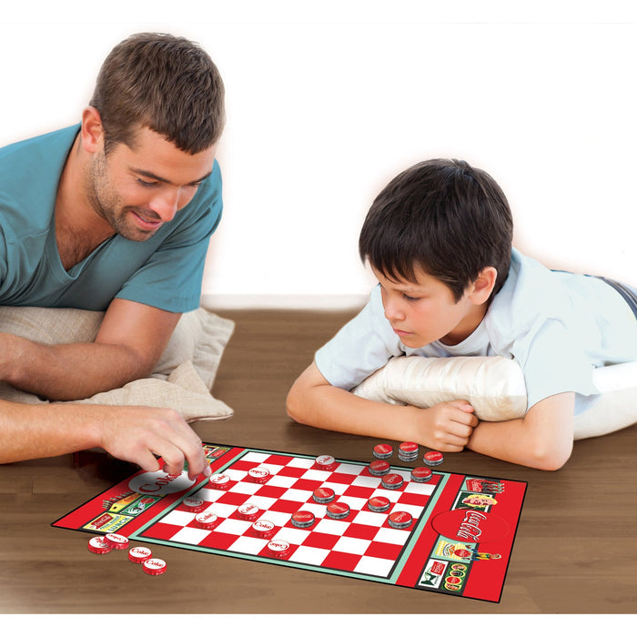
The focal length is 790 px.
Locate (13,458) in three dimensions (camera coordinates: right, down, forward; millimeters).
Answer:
(-583, 267, 1519)

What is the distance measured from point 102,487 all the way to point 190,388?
52cm

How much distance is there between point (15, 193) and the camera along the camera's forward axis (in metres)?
1.73

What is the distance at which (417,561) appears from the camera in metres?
1.21

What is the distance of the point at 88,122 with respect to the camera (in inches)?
66.4

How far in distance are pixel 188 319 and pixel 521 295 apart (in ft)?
4.03

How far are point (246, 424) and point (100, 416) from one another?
45 centimetres

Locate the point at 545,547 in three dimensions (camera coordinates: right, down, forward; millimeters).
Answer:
(364, 367, 1274)

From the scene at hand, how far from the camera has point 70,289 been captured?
195cm

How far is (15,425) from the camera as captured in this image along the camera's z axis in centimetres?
147

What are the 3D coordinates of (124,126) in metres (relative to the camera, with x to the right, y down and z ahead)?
(-0.39, -0.39, 1.61)

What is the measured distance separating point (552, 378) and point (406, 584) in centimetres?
61

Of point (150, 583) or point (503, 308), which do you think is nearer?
point (150, 583)

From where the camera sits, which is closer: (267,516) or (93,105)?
(267,516)

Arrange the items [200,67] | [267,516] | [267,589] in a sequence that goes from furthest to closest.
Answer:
[200,67]
[267,516]
[267,589]

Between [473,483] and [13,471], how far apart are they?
2.91 ft

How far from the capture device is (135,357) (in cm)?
192

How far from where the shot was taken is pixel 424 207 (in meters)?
1.54

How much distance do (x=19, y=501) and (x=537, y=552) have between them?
2.95 ft

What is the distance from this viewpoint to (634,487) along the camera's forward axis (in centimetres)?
153

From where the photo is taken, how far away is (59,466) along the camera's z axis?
1585mm

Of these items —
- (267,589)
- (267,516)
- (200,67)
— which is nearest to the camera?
(267,589)

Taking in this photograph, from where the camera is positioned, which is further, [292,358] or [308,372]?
[292,358]
